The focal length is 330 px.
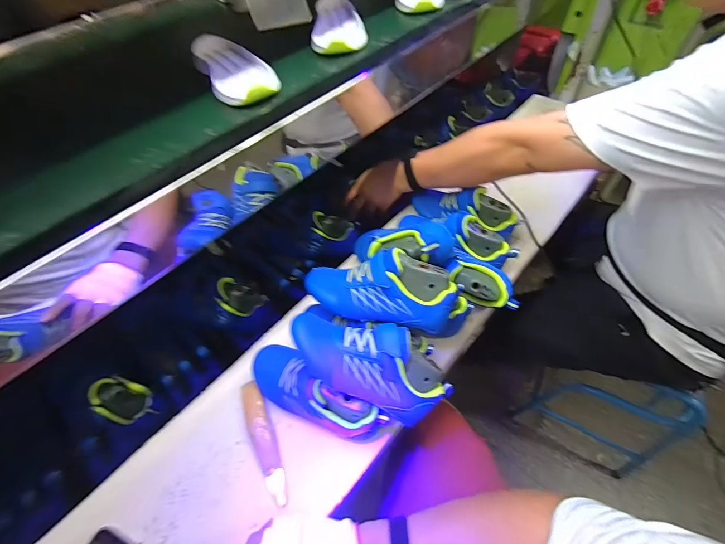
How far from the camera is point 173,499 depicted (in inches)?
17.38

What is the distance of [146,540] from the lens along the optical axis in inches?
16.32

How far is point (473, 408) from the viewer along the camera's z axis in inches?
49.36

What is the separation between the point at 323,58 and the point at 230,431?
0.577 metres

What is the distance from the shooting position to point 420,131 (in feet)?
3.015

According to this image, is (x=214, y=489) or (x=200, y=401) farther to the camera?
(x=200, y=401)

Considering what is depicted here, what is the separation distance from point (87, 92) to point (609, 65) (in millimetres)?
1190

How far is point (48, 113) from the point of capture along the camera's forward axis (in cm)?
59.2

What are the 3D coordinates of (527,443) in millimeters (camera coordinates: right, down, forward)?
(519, 538, 1044)

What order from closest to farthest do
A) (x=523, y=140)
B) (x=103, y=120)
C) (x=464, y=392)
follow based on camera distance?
(x=523, y=140) → (x=103, y=120) → (x=464, y=392)

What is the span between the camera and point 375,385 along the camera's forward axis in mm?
407

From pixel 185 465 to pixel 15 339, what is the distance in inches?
11.29

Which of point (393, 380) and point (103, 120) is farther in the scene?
point (103, 120)

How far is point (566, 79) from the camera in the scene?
2.913ft

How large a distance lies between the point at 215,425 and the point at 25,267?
317 mm

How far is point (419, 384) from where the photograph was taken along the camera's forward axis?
16.46 inches

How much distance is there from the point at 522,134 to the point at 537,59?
80.0 centimetres

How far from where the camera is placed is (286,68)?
0.497 metres

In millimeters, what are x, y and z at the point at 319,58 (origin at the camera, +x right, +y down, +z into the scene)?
(-66, -328, 512)

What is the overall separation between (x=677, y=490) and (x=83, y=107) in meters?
1.835

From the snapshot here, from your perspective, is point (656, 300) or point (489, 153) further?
point (656, 300)

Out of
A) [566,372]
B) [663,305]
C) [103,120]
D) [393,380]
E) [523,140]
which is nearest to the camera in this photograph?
[393,380]

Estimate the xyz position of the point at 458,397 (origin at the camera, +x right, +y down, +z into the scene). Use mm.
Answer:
(369, 485, 1285)
